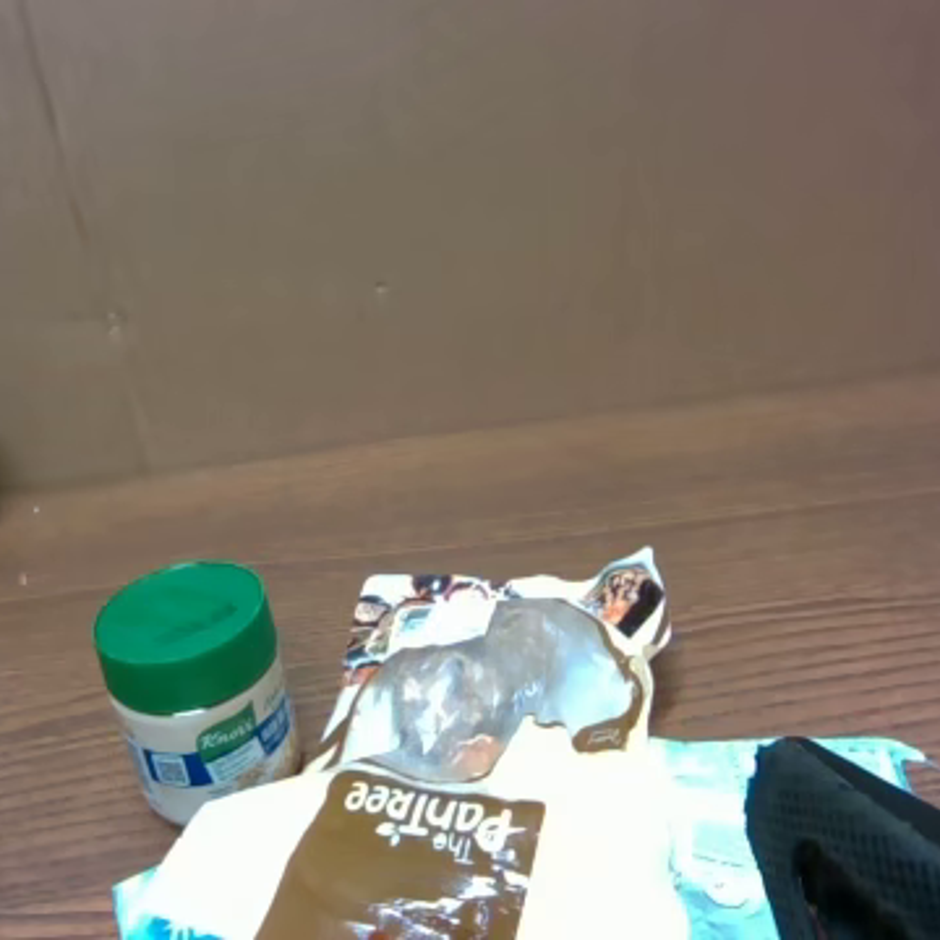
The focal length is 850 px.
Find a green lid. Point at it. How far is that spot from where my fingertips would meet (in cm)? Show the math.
Where the fingertips would meet: at (348, 776), depth ≈ 9.5 cm
Green lid: at (186, 635), depth ≈ 29.8 cm
Forward = object depth − fingertip depth = 29.8 − 9.5 = 20.3 cm
Right of the fingertips ≈ -5.7 cm
Down from the fingertips ≈ 2.5 cm
Straight-line distance = √(forward² + right² + down²) = √(20.3² + (-5.7)² + 2.5²) = 21.2 cm
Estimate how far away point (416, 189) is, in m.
0.568
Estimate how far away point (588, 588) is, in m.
0.390
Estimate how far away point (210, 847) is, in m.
0.262
